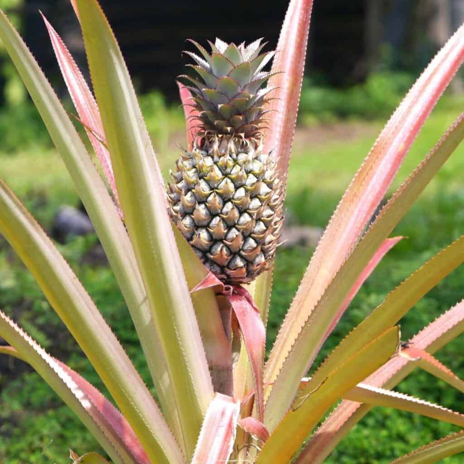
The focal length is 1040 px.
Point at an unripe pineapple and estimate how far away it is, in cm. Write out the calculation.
Location: (229, 167)
Endpoints: (227, 44), (229, 282)
Size in the image = √((229 - 227)² + (282 - 44)²) = 238 px
Real size ≈ 23.5 cm
Depth = focal length × real size / size in the image = 1040 × 23.5 / 238 = 102.7 cm
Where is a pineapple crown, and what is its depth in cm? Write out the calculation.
Location: (231, 89)
Endpoints: (230, 43), (231, 134)
Size in the image = √((231 - 230)² + (134 - 43)²) = 91 px
Real size ≈ 9.0 cm
Depth = focal length × real size / size in the image = 1040 × 9.0 / 91 = 102.9 cm
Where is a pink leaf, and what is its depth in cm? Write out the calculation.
Location: (83, 103)
Endpoints: (43, 16), (118, 204)
Size in the image = √((118 - 43)² + (204 - 16)²) = 202 px
Real size ≈ 21.0 cm
Depth = focal length × real size / size in the image = 1040 × 21.0 / 202 = 108.1 cm
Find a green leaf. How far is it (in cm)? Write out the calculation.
Location: (324, 399)
Endpoints: (257, 462), (398, 328)
Size in the image = √((398 - 257)² + (462 - 328)²) = 195 px
Real size ≈ 16.7 cm
Depth = focal length × real size / size in the image = 1040 × 16.7 / 195 = 89.1 cm
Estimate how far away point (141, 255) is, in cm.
90.0
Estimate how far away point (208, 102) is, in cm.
103.2
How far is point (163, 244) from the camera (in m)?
0.907
